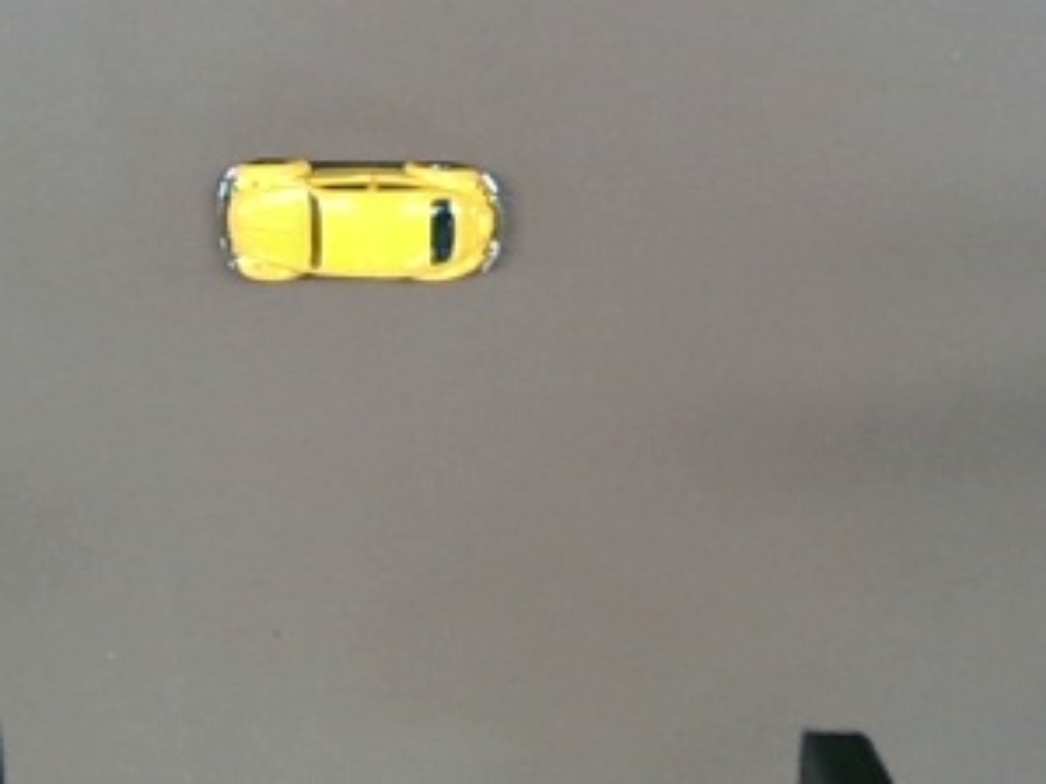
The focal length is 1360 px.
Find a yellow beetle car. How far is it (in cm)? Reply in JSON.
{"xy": [302, 218], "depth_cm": 52.8}
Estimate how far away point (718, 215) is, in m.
0.562
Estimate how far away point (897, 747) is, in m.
0.621
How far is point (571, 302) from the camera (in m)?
0.570
